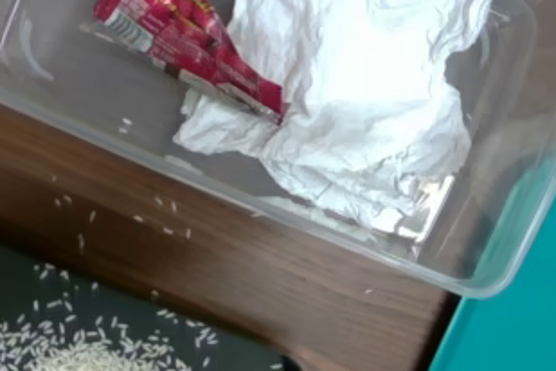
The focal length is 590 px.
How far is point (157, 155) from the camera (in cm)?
36.6
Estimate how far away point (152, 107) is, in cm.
36.1
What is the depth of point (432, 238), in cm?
37.8
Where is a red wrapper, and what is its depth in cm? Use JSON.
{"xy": [155, 9], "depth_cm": 34.5}
